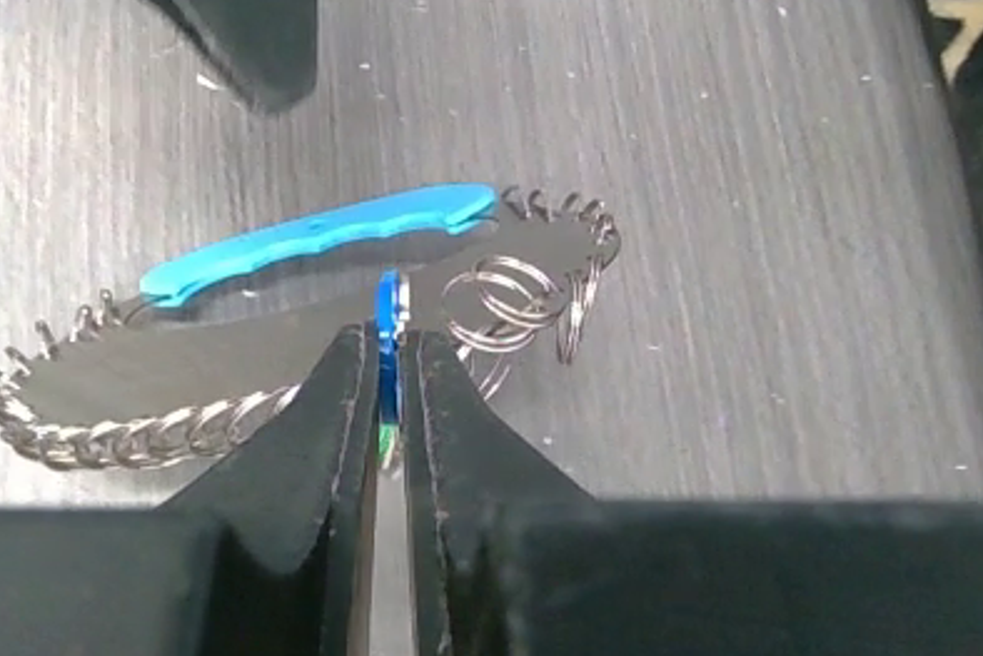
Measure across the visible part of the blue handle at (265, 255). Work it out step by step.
Real span ~ 12.3 cm
Endpoints: (142, 287), (494, 196)
Span in pixels = sqrt((494 - 142)**2 + (287 - 196)**2) = 364 px
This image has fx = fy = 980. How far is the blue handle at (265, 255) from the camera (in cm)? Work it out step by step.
Distance = focal length * real span / span in pixels = 980 * 12.3 / 364 = 33.1 cm
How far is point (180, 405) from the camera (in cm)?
30.3
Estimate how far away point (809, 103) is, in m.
0.385
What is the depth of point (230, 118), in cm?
35.0
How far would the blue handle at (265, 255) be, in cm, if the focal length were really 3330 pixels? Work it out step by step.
Distance = focal length * real span / span in pixels = 3330 * 12.3 / 364 = 112.5 cm
